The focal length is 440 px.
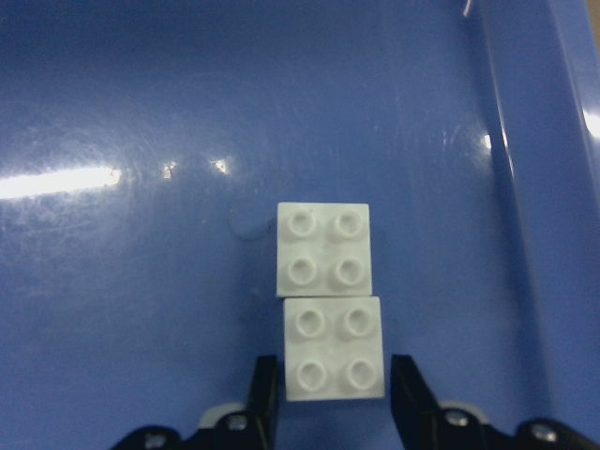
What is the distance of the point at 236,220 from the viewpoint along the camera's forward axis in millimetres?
166

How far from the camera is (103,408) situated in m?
0.15

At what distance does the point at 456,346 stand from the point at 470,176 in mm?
67

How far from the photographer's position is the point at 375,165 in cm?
17.5

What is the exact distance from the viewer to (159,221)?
16.3 cm

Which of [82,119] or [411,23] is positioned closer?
[82,119]

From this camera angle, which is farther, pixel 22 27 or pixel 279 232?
pixel 22 27

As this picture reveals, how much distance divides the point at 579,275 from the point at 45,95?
8.23 inches

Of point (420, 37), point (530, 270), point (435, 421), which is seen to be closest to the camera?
point (435, 421)

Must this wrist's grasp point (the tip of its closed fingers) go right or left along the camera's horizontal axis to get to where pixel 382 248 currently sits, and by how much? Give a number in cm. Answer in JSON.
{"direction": "right", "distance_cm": 1.9}

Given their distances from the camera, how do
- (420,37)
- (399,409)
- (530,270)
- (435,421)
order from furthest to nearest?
(420,37), (530,270), (399,409), (435,421)

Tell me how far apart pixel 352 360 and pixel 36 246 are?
0.392 ft

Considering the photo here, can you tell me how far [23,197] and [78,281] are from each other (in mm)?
38

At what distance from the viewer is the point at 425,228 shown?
171mm

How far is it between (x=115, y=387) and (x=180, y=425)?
26 mm

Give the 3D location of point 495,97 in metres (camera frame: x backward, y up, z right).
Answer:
(-0.184, 0.054, 0.082)

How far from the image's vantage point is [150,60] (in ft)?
0.58

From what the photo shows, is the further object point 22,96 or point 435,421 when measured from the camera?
point 22,96

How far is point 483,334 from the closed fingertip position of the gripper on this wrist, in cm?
5.9

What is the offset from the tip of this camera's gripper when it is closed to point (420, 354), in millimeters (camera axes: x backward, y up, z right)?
(-1, 10, 32)

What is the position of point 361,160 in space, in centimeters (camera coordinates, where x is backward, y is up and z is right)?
(-17.5, 2.6, 2.4)

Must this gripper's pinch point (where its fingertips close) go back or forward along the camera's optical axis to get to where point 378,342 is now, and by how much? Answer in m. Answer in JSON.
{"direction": "back", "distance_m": 0.020}

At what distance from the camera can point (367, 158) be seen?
0.574 ft

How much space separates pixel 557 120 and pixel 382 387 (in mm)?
114

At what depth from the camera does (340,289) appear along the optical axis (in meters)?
0.14

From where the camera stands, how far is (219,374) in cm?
15.4

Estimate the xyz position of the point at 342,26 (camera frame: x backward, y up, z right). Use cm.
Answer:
(-18.7, 8.5, 1.7)
